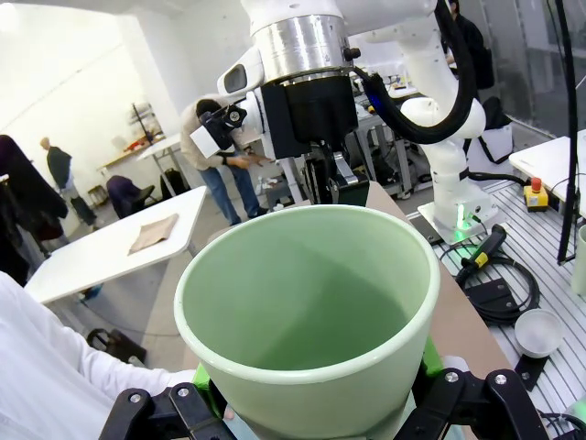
Q1. For this photo, is the spot at pixel (530, 141) or the spot at pixel (123, 71) closer to the camera?
A1. The spot at pixel (530, 141).

Q2. Which lies at a shorter distance from the camera: the spot at pixel (229, 35) or the spot at pixel (167, 102)?
A2. The spot at pixel (167, 102).

Q3. Please report the distance between the lens and the spot at pixel (560, 127). (in m)
A3. Approximately 2.45 meters.

